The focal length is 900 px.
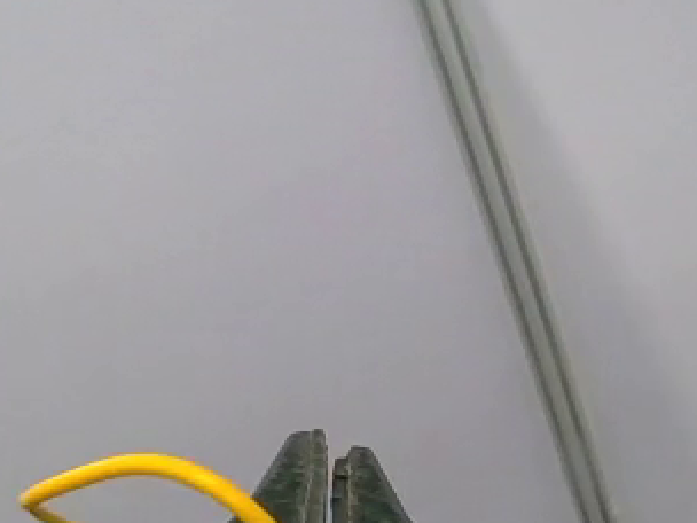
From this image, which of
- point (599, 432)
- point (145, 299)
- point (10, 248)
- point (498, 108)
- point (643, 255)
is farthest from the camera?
point (599, 432)

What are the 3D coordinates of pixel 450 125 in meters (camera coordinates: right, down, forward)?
(0.098, -0.129, 0.882)

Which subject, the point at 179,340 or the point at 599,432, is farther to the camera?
the point at 599,432

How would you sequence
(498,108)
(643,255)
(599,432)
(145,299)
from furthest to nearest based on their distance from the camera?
(599,432) → (498,108) → (643,255) → (145,299)

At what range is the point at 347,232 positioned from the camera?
82.6 centimetres

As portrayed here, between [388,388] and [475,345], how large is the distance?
110mm

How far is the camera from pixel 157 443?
28.98 inches

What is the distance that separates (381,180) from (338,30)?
0.137 metres

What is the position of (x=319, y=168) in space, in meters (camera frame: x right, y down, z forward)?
(-0.026, -0.081, 0.814)

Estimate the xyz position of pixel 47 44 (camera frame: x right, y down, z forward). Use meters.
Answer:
(-0.230, -0.164, 0.702)

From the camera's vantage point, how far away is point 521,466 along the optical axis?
0.933 metres

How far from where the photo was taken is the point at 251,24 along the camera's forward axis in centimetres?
78.1

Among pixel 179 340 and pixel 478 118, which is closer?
pixel 179 340

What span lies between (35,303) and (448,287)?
1.271ft

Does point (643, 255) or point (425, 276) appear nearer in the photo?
point (643, 255)

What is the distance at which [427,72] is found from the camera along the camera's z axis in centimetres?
86.9

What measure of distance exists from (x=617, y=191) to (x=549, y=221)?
0.307 ft

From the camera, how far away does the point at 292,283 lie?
80.0 cm

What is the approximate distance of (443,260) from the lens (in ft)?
2.880

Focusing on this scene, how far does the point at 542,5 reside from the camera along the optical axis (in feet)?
2.529

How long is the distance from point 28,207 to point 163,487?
0.253 m

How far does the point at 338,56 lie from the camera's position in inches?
32.36

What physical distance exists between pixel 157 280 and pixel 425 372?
0.280 metres
